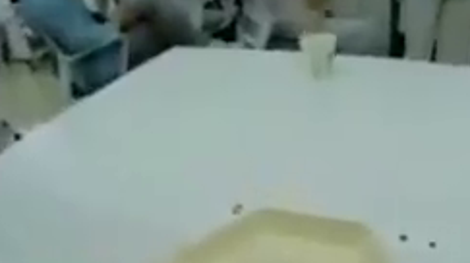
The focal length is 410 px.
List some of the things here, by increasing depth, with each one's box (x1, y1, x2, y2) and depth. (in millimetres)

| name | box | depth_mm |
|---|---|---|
| white paper cup | [300, 33, 337, 79] | 817 |
| office chair | [19, 23, 128, 102] | 1750 |

